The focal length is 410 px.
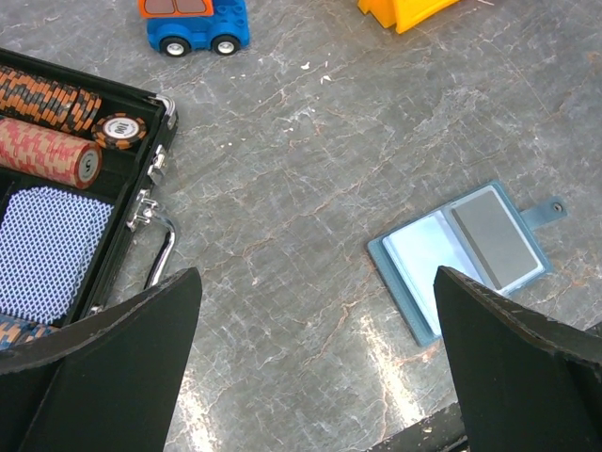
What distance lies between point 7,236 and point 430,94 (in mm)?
402

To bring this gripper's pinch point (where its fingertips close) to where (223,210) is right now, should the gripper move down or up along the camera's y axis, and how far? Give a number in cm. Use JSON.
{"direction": "up", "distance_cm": 3.3}

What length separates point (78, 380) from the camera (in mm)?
76

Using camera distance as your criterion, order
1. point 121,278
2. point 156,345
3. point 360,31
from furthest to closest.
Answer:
point 360,31, point 121,278, point 156,345

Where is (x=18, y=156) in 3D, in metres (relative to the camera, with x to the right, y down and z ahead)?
(-0.213, -0.052, 0.318)

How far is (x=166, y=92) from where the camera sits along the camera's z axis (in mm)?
395

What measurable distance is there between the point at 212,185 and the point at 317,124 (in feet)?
0.390

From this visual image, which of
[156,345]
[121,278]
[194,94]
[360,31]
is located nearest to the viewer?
[156,345]

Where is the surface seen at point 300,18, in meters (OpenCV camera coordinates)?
(0.000, -0.223, 0.437)

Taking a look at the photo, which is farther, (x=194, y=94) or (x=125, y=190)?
(x=194, y=94)

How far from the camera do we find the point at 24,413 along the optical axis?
0.063 m

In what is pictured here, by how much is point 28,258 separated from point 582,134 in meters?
0.544

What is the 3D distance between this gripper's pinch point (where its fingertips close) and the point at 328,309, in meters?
0.209

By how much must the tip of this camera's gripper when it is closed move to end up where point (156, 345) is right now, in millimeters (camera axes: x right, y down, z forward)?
(-44, 13, -39)

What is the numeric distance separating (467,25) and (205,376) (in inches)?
18.18

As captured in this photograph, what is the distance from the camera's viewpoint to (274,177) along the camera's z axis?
14.98 inches

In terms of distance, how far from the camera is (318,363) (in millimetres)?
337

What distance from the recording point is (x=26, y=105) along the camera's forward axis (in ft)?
1.097

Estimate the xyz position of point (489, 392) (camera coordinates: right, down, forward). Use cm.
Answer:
(4.7, 4.2, 9.9)

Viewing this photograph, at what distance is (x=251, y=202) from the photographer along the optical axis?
1.218 ft

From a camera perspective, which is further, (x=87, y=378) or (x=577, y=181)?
(x=577, y=181)

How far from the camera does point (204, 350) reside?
33.1 cm

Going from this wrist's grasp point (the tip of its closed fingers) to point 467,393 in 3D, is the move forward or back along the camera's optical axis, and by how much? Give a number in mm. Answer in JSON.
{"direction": "back", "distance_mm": 34}

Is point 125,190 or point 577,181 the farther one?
point 577,181

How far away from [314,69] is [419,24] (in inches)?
5.54

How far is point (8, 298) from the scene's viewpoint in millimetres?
300

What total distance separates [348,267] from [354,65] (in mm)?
217
